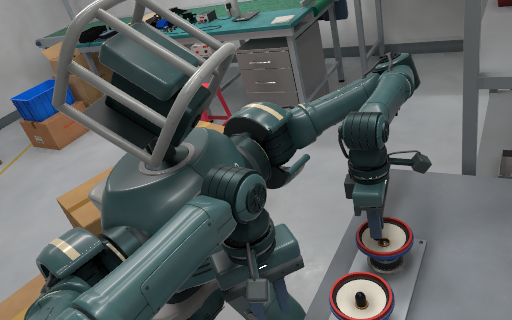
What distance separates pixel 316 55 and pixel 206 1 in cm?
181.3

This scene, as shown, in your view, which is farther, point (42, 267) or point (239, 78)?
point (239, 78)

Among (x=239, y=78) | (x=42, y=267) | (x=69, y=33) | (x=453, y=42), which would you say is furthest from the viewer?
(x=239, y=78)

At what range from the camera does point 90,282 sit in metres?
0.609

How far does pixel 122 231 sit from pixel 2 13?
5011mm

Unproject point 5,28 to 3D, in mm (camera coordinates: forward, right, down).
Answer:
(4671, -2731, -1434)

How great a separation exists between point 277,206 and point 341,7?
1790mm

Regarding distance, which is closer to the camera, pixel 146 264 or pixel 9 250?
pixel 146 264

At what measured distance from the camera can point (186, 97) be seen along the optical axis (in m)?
0.540

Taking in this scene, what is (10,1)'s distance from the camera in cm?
469.4

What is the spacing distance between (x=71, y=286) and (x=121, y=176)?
0.695ft

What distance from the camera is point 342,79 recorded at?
3.587 metres

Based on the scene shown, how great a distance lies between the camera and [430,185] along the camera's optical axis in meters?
1.015

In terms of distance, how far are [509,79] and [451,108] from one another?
2.091 metres

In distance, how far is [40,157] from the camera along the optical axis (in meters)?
3.778

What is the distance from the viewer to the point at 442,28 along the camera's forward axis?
353.4 centimetres

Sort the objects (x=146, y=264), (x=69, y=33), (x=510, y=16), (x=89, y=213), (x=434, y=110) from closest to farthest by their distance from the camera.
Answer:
(x=146, y=264)
(x=69, y=33)
(x=510, y=16)
(x=89, y=213)
(x=434, y=110)

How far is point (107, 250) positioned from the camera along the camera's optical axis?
645 millimetres

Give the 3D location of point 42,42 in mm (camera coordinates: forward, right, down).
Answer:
(4444, -2215, -1219)

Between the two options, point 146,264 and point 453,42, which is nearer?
point 146,264

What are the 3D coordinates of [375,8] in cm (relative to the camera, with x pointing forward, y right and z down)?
(369.7, 103.1, -130.8)

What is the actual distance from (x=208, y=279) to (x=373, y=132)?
361mm

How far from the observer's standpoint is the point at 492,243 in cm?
83.0
